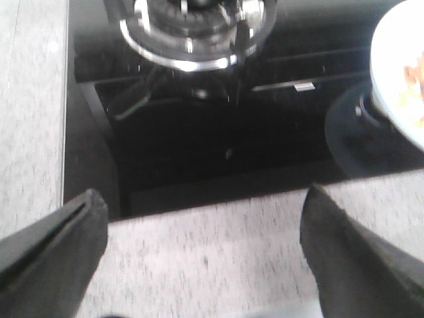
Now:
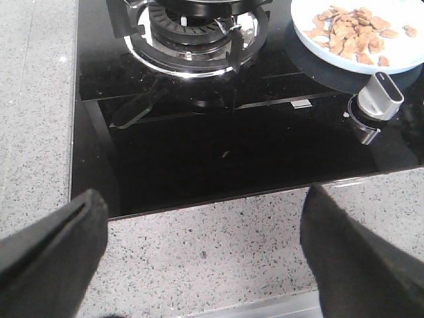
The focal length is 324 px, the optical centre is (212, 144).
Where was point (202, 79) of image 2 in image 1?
[203, 68]
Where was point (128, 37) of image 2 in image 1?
[123, 21]
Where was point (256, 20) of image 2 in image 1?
[262, 3]
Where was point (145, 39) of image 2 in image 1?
[142, 24]
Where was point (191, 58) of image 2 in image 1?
[191, 45]
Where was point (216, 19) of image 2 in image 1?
[219, 3]
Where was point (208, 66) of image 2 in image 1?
[210, 54]
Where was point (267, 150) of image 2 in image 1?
[273, 147]
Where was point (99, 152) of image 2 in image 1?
[93, 147]
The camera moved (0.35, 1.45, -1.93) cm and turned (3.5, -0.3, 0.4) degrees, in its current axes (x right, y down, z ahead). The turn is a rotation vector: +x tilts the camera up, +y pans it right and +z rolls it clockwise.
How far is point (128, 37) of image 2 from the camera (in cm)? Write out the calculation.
Match in image 1: (123, 21)
Lens distortion: small
Corrected for the turn = (123, 21) rotated by (-3.5, 0.3, -0.4) degrees = (126, 44)
Disparity in y = 44 - 37 = 7 px, too small to triangulate
Depth by eye ~ 39.9 cm
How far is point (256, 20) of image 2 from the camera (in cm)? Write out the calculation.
Match in image 1: (262, 3)
Lens distortion: small
Corrected for the turn = (262, 3) rotated by (-3.5, 0.3, -0.4) degrees = (262, 26)
Disparity in x = 262 - 256 = 6 px, too small to triangulate
Depth by eye ~ 43.1 cm
